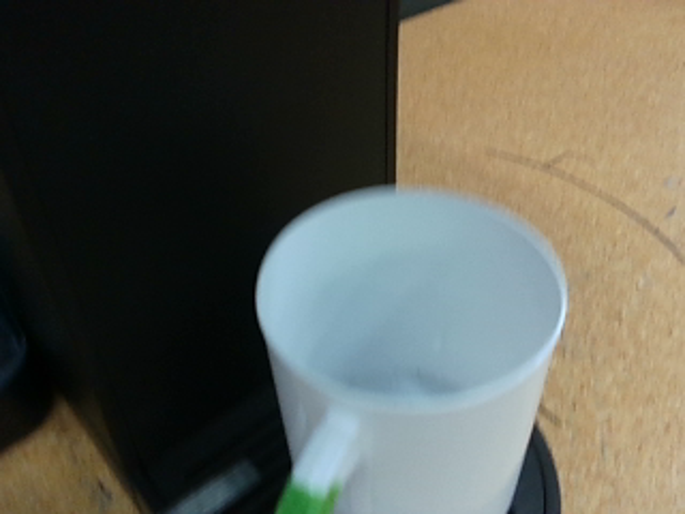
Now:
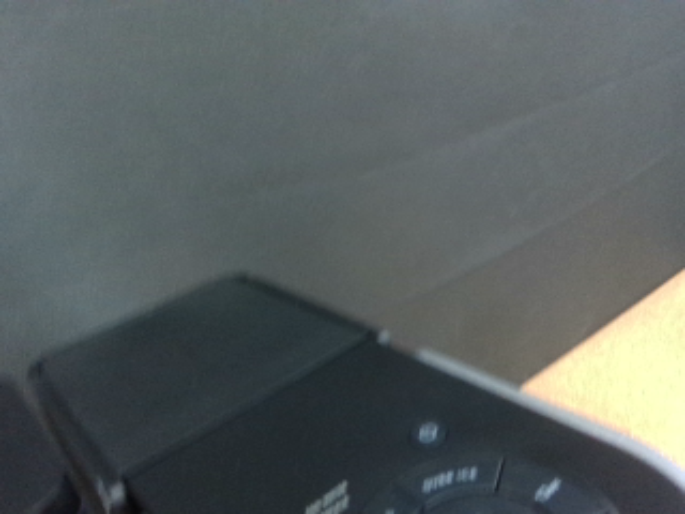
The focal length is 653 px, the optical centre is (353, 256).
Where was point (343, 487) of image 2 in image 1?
out of view
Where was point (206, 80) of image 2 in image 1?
out of view
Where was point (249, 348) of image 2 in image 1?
out of view
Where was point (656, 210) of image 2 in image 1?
out of view
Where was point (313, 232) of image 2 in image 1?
out of view
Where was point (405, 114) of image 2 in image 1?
out of view
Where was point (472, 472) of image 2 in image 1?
out of view
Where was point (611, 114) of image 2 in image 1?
out of view
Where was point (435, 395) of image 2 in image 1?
out of view
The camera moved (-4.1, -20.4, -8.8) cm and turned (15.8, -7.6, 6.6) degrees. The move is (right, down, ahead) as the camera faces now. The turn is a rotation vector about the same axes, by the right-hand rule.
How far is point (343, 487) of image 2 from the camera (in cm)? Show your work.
Same point in image 1: out of view, so can't triangulate
Depth ≈ 19.0 cm
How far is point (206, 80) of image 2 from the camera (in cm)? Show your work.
Same point in image 1: out of view, so can't triangulate
Depth ≈ 41.6 cm
